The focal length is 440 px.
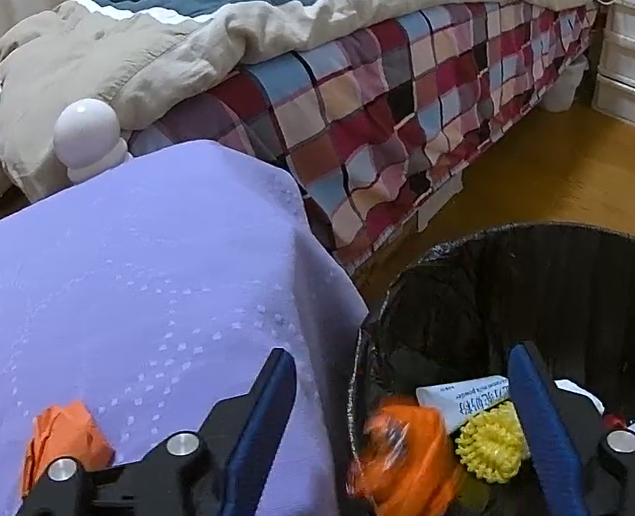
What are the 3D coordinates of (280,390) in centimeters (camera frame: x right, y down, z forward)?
(-1.0, 3.2, 10.5)

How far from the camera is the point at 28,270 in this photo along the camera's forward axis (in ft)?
0.773

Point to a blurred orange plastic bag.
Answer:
[410, 454]

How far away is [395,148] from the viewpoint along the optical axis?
2.130ft

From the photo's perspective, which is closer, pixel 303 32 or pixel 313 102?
pixel 303 32

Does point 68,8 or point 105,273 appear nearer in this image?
point 105,273

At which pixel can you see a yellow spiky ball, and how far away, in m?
[492, 443], 0.270 m

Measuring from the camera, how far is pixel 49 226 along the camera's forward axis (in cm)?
26.4

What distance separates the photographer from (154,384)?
16.4cm

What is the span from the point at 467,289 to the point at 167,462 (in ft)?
0.894

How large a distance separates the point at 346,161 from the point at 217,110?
0.705 feet

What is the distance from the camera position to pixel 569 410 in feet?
0.256

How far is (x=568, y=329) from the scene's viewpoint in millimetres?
302

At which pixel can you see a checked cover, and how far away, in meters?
[395,88], 0.611 meters

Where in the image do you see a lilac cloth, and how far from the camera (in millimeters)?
(108,303), 201 millimeters

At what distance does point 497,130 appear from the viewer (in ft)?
3.020

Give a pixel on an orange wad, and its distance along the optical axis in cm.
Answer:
(62, 443), 13.3 cm

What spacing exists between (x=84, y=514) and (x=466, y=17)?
822 millimetres

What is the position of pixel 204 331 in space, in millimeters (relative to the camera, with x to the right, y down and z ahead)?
(-48, 30, 178)

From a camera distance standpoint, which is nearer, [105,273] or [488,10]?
[105,273]

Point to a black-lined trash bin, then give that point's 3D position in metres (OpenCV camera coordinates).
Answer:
[539,235], at (0.159, -0.016, 0.289)

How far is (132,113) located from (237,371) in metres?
0.292

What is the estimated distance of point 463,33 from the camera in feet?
2.224
